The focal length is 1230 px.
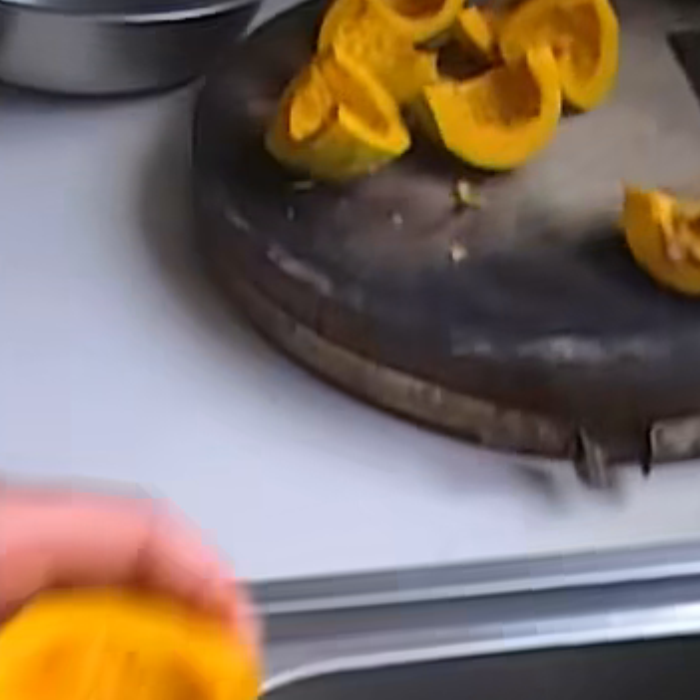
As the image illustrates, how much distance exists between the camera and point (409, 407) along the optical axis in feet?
1.760

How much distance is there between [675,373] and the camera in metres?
0.510

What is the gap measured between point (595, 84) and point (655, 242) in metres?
0.156

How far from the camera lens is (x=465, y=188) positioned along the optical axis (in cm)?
59.9

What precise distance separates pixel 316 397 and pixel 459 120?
0.511 feet

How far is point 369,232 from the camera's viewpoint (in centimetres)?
57.4

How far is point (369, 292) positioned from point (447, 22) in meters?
0.207

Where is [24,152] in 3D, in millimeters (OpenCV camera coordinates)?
(-189, -115, 700)

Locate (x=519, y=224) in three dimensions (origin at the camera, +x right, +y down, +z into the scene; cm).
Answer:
(7.9, -5.9, 58.1)

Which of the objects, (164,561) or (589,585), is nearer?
(164,561)

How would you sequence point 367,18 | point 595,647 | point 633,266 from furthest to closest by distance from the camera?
point 367,18 > point 633,266 > point 595,647

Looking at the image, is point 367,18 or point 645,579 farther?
point 367,18

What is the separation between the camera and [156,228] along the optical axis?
0.654 m

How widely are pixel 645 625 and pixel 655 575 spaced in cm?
1.9

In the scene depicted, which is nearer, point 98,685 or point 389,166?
point 98,685

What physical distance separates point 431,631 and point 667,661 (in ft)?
0.308

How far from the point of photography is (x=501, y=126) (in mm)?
610

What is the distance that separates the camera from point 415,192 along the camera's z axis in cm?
59.7

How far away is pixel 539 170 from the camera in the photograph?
600 millimetres

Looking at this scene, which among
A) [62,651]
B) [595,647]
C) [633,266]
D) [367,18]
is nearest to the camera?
[62,651]

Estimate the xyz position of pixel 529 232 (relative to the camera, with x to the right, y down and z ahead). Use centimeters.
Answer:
(8.4, -5.5, 57.9)

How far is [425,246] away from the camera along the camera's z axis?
1.856ft

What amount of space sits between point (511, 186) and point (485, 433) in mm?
135
